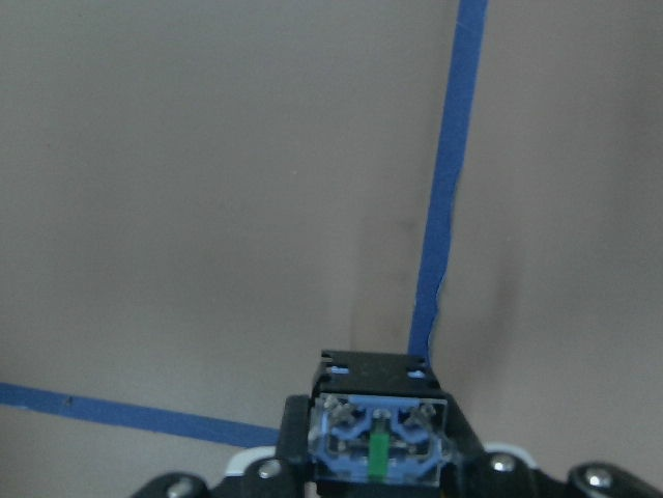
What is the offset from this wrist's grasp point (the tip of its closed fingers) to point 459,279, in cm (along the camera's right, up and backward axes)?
(3.4, 4.7, -1.7)

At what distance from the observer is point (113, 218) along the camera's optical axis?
0.624 feet

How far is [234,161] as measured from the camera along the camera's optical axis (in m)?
0.183

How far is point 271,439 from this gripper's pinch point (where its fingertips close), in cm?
5.0

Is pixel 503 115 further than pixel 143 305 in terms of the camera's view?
No

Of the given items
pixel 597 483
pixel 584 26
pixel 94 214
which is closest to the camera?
pixel 597 483

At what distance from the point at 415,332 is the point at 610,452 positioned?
0.275ft

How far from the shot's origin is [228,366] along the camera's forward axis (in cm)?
19.0

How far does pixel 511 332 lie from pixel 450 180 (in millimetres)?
60

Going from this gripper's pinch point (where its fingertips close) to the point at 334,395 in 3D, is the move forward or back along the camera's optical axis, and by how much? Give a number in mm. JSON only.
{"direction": "back", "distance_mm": 36}

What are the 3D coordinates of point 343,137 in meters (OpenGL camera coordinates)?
(0.004, 0.042, -0.178)

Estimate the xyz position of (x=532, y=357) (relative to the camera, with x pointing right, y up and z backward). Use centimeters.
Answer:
(7.4, -3.9, -17.7)

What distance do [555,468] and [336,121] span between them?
153 millimetres

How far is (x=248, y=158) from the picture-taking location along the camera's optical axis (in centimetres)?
18.2

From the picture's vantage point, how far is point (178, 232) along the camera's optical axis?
0.188m

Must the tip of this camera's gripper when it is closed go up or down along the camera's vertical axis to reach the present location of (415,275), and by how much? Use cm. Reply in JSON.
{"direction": "up", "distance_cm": 4.9}

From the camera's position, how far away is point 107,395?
197 mm

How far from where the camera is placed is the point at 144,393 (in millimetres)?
195

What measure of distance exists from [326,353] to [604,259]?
0.105 meters

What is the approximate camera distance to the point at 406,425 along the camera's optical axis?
0.125m

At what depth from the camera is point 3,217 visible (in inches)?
7.71

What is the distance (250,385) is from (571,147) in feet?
0.487

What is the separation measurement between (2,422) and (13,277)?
2.49 inches

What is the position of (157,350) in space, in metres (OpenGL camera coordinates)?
(-0.070, -0.040, -0.193)

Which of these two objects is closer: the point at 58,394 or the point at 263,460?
the point at 263,460

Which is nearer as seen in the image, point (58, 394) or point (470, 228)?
point (470, 228)

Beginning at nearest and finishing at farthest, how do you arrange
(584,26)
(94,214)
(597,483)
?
(597,483) → (584,26) → (94,214)
